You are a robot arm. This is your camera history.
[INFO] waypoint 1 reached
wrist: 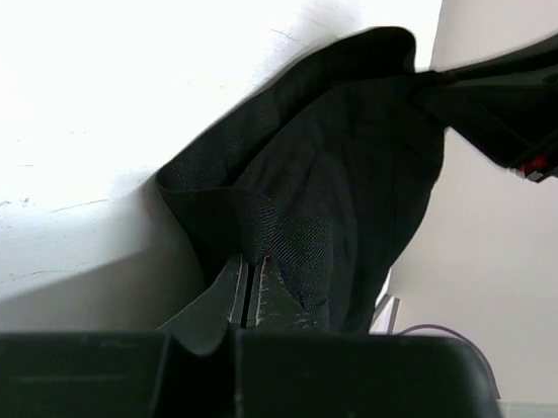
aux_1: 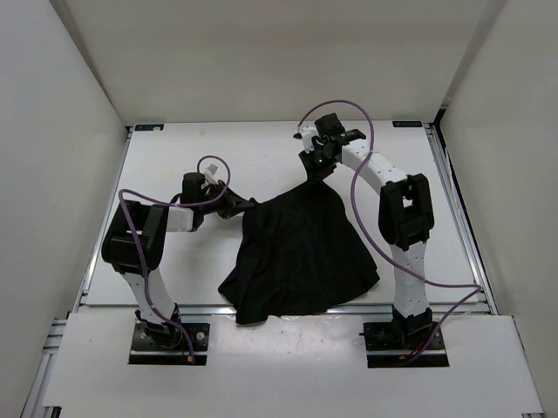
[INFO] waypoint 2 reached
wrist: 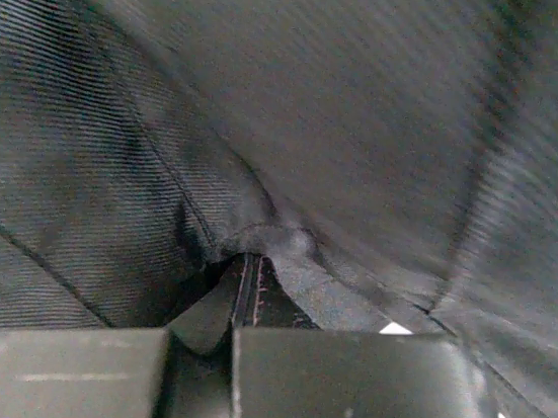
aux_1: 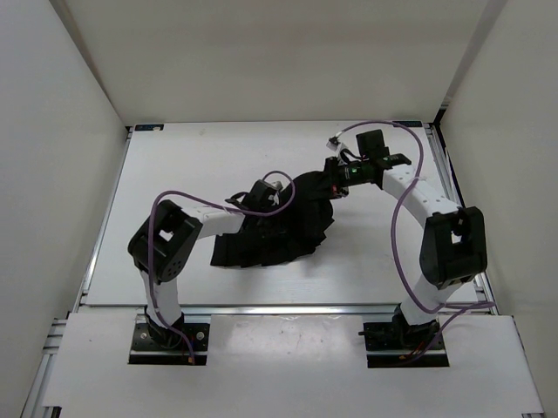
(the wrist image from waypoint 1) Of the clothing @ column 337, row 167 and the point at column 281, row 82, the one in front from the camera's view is the point at column 281, row 82.
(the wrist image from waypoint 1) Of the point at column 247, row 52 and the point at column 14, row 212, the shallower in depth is the point at column 14, row 212.
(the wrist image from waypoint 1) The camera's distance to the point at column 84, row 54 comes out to 13 cm.
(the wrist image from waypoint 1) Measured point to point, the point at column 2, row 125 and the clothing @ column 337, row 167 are 21 cm apart.
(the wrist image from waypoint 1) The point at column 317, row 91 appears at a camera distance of 27 cm.
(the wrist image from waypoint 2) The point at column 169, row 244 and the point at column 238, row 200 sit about 3 cm from each other.
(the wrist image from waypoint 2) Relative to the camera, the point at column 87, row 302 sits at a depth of 12 cm.
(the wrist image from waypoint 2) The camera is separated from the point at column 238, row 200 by 14 cm.
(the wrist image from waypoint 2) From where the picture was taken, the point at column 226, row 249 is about 14 cm away.
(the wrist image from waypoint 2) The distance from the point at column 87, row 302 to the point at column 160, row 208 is 4 cm.
